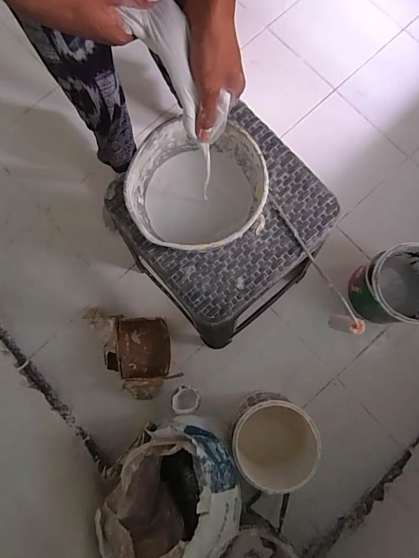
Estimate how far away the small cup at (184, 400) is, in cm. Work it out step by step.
Endpoints: (185, 385), (185, 415)
True size ~ 7.5 cm
Size in pixels = 415 - 385 = 30 px
Focal length ~ 350 px
Distance = focal length * true size / size in pixels = 350 * 7.5 / 30 = 87.5 cm
